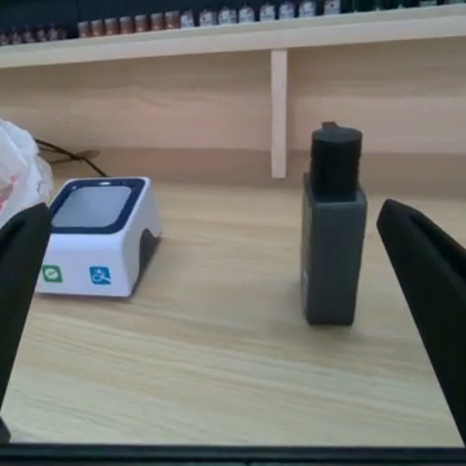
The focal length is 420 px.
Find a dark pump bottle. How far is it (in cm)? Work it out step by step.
Location: (333, 193)
Endpoints: (331, 324), (337, 125)
Apparent size = sqrt((337 - 331)^2 + (324 - 125)^2) = 199 px
Real size: about 14.2 cm
Distance from the camera = focal length * real size / apparent size = 420 * 14.2 / 199 = 30.0 cm
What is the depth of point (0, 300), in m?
0.089
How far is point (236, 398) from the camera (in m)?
0.271
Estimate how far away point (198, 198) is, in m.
0.514
